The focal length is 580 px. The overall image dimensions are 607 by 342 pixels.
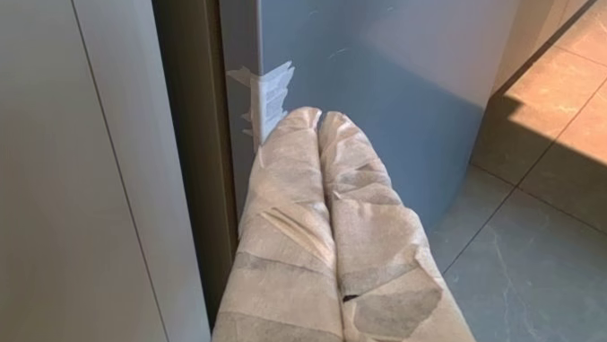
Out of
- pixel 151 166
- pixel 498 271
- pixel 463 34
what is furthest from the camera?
pixel 498 271

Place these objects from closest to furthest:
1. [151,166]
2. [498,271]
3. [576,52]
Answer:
[151,166]
[498,271]
[576,52]

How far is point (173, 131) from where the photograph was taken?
0.55 meters

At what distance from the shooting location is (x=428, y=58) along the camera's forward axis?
0.74 metres

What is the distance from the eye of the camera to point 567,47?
1678 mm

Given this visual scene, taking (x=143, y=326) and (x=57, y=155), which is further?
(x=143, y=326)

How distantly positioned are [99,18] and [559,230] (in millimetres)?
1110

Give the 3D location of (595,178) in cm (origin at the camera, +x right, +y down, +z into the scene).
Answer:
(65.8, 1.6, 135.7)

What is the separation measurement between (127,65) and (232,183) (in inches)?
7.37

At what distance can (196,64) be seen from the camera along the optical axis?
0.49m

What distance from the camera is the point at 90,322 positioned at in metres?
0.59

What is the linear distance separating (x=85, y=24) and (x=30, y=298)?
0.825ft

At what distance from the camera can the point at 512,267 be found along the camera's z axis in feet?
3.92

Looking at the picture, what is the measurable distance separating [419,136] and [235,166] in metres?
0.37

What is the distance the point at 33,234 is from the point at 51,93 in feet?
0.41

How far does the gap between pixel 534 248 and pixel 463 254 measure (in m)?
0.15

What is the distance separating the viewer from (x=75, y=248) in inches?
20.30

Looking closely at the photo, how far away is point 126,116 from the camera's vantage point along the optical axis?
0.48 m

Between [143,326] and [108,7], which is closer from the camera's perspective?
[108,7]

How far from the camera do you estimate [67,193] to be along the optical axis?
47.4 centimetres

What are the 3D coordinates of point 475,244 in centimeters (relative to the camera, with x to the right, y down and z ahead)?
(35.2, 15.1, 122.8)

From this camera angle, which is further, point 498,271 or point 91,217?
point 498,271

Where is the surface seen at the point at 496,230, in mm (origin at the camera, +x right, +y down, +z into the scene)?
(402, 124, 1254)
